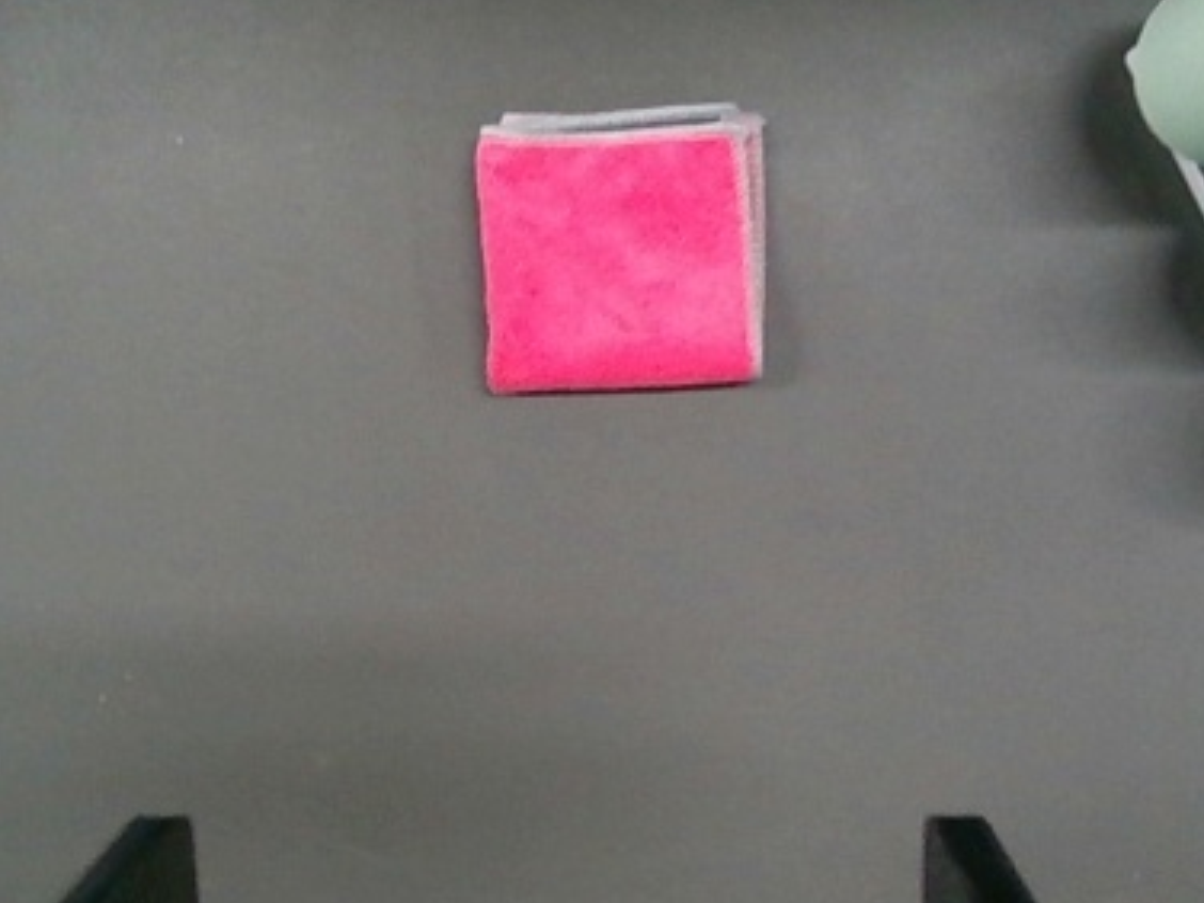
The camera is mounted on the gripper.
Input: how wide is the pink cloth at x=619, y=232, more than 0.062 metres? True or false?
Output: true
